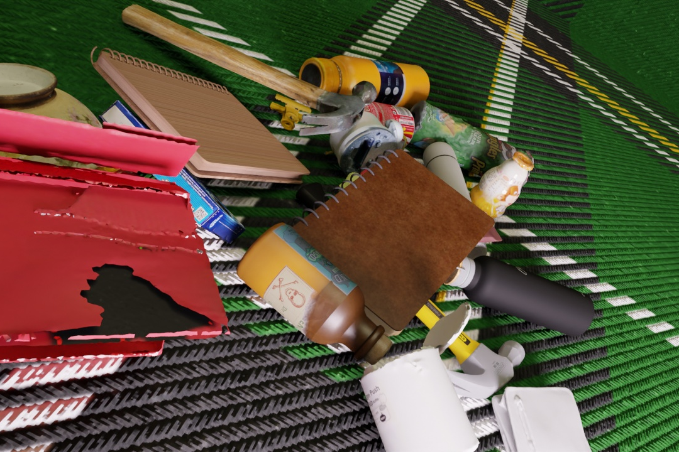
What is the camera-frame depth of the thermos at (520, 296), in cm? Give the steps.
Opposite edges: (456, 268), (591, 322)
Real span across the view ~ 18.5 cm
Apparent span = sqrt((591 - 456)**2 + (322 - 268)**2) = 145 px
Focal length ~ 580 px
Depth = focal length * real span / apparent span = 580 * 18.5 / 145 = 74.0 cm
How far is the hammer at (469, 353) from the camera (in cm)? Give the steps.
Opposite edges: (296, 200), (513, 375)
Real span across the view ~ 31.8 cm
Apparent span = sqrt((513 - 296)**2 + (375 - 200)**2) = 279 px
Depth = focal length * real span / apparent span = 580 * 31.8 / 279 = 66.1 cm
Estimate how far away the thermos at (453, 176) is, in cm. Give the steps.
Opposite edges: (432, 143), (485, 254)
Real span across the view ~ 17.7 cm
Apparent span = sqrt((485 - 432)**2 + (254 - 143)**2) = 123 px
Depth = focal length * real span / apparent span = 580 * 17.7 / 123 = 83.5 cm
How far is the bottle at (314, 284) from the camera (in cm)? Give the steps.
Opposite edges: (253, 242), (383, 357)
Real span across the view ~ 16.4 cm
Apparent span = sqrt((383 - 253)**2 + (357 - 242)**2) = 174 px
Depth = focal length * real span / apparent span = 580 * 16.4 / 174 = 54.7 cm
